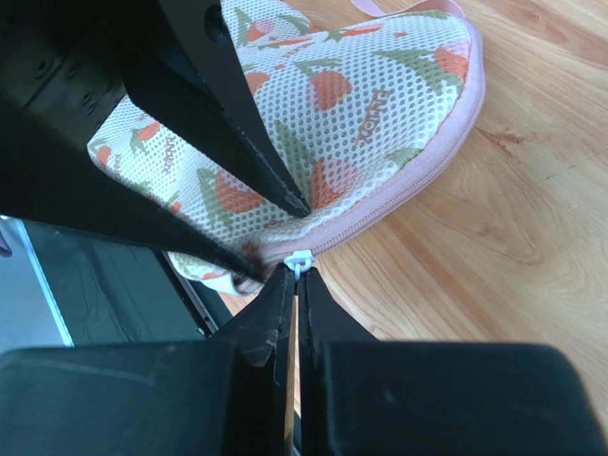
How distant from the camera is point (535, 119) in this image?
0.732 ft

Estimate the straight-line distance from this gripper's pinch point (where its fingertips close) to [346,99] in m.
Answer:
0.069

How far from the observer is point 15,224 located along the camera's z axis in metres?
0.437

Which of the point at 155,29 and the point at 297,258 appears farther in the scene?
the point at 297,258

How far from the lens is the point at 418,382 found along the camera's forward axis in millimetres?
32

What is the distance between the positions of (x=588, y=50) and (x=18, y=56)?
0.842 ft

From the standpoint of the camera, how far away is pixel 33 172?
0.074 m

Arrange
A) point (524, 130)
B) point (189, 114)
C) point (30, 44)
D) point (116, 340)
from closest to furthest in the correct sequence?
point (30, 44) < point (189, 114) < point (524, 130) < point (116, 340)

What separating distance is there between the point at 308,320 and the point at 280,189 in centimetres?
6.2

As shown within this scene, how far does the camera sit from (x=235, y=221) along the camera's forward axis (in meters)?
0.154

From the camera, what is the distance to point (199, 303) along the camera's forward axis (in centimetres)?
31.2

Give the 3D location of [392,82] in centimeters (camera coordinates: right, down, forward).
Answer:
(3.3, -5.4, 15.3)

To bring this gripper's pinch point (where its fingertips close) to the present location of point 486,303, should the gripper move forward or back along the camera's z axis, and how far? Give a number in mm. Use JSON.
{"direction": "forward", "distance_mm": 70}

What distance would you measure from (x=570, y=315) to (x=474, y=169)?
3.54 inches

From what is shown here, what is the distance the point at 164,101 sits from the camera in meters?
0.131

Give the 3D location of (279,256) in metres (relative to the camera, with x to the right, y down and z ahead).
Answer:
(-0.008, 0.010, 0.136)

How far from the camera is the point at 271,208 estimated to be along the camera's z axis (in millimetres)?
154

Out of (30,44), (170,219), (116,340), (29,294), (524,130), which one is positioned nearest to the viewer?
(30,44)

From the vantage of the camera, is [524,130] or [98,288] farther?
[98,288]

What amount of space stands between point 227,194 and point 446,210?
13.6 centimetres

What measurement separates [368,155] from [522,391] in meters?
0.121

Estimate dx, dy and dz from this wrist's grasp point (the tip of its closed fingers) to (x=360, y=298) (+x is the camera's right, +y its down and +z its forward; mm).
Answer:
(37, 27, 102)

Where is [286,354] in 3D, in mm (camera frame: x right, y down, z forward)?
(-3, 24, 77)

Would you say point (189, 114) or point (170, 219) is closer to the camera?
point (170, 219)

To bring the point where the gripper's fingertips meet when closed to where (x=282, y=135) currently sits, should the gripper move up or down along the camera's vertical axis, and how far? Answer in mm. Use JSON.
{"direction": "up", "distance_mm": 52}

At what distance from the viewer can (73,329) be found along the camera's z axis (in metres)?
0.361
